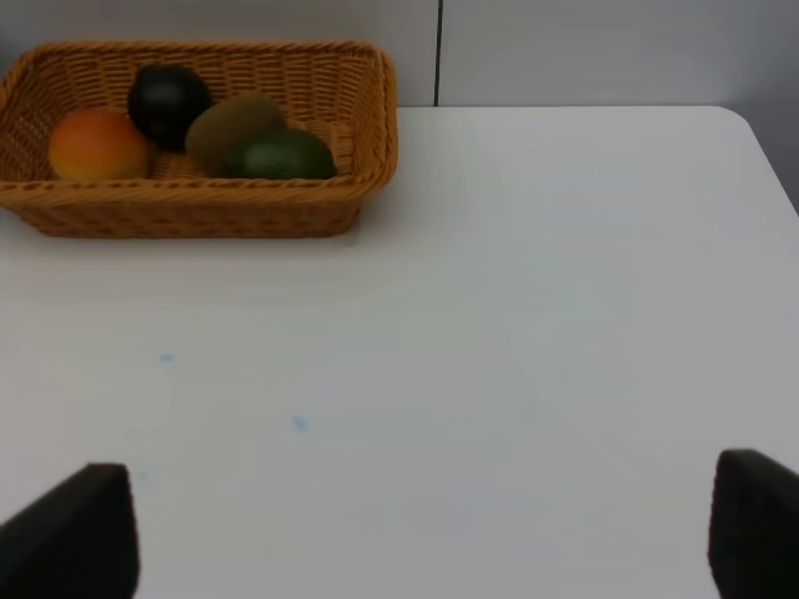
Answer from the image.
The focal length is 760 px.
Prompt: What's the fingertip-to-target distance if the target is the orange basket at (189, 207)? A rough figure will do.
Response: 429 mm

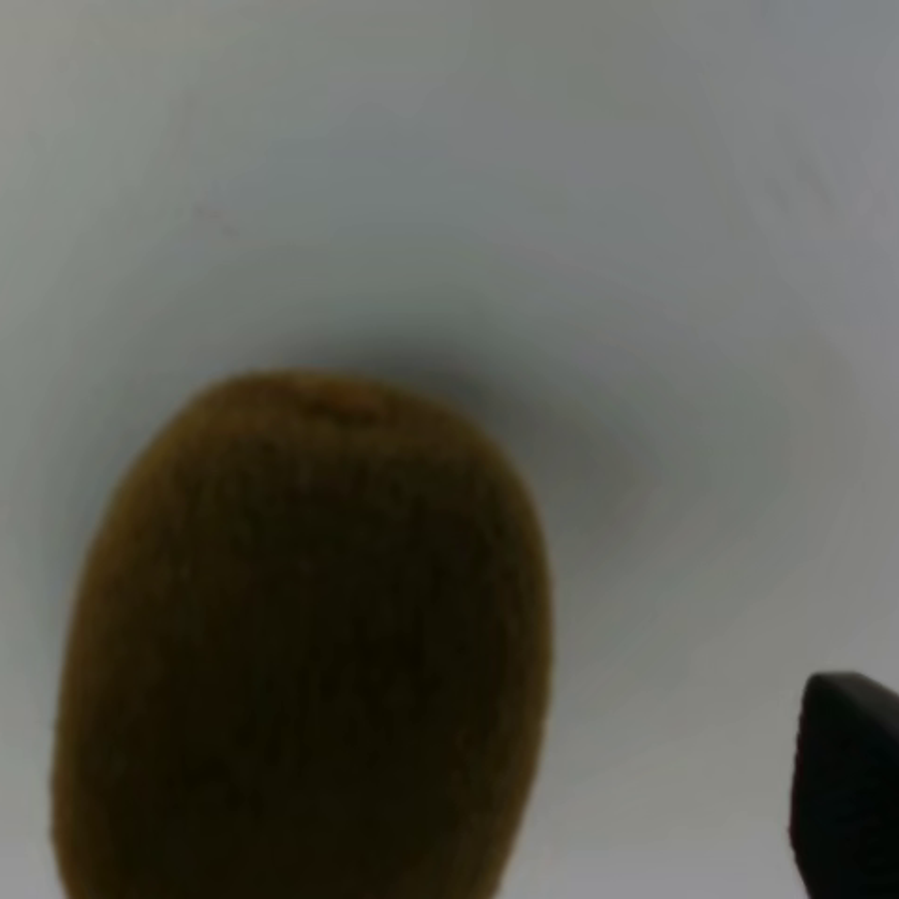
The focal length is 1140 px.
Prompt: What's the fingertip-to-target distance if the target is the brown kiwi at (311, 635)? A rough figure will do.
Response: 13 mm

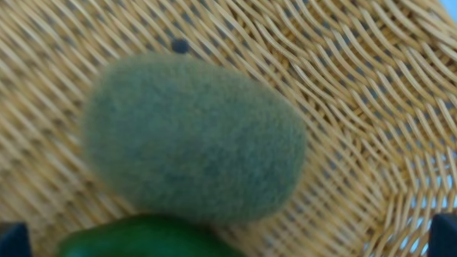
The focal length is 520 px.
Prompt: What's the fingertip-to-target distance if the target is the brown kiwi at (197, 137)? A rough figure will do.
Response: 43 mm

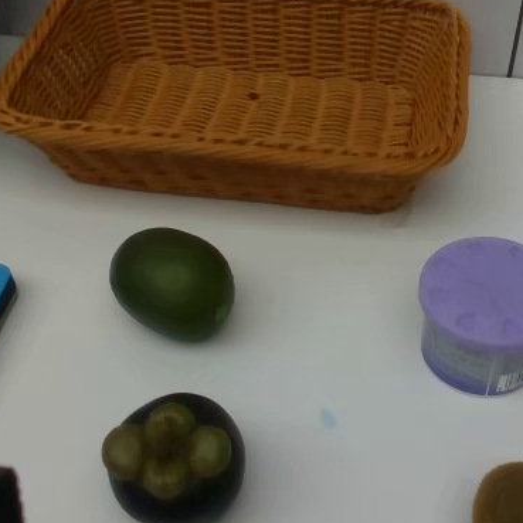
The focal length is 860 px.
Prompt: What's the fingertip-to-target distance if the target is the mangosteen at (170, 461)? A rough figure will do.
Response: 269 mm

